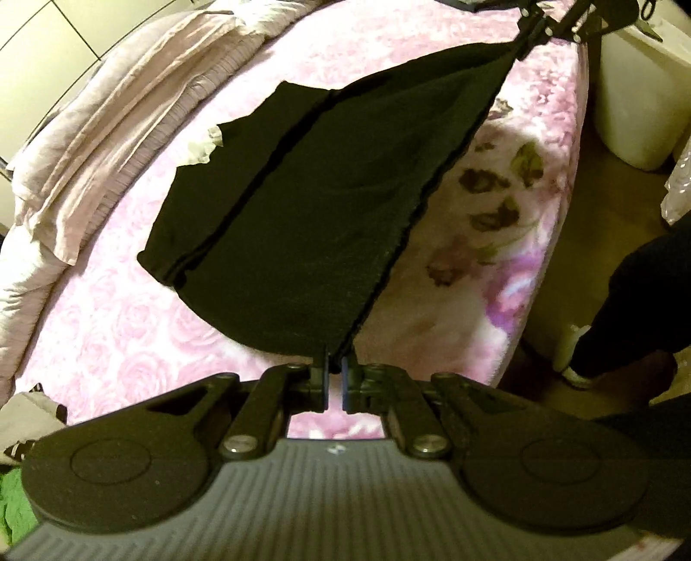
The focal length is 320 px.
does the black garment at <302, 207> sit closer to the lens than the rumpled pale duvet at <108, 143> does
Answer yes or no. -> yes
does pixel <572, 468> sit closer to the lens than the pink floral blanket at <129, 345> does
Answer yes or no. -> yes
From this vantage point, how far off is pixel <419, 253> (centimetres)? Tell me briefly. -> The distance from the camera to pixel <419, 253> is 32.3 centimetres.
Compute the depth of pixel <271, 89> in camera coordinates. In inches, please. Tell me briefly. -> The distance between the lens and pixel <271, 89> is 23.0 inches.
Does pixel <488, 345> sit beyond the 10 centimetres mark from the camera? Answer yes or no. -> yes
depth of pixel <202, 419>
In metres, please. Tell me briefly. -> Pixel <202, 419> sits 0.070 metres from the camera.
